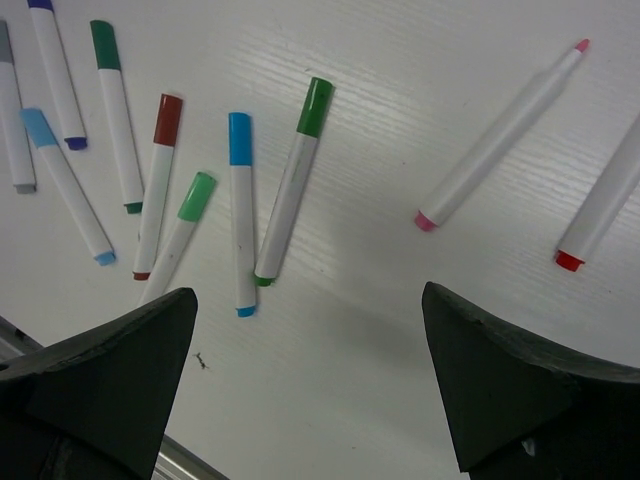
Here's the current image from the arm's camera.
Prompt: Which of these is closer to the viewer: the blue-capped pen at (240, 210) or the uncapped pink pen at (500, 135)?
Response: uncapped pink pen

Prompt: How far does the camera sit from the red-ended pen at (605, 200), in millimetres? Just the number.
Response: 180

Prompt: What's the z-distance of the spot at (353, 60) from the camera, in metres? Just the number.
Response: 0.206

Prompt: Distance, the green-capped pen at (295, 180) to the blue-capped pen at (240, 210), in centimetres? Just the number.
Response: 4.0

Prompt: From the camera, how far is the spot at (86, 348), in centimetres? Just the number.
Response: 8.7

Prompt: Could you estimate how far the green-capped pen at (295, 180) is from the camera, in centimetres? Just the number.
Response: 22.3

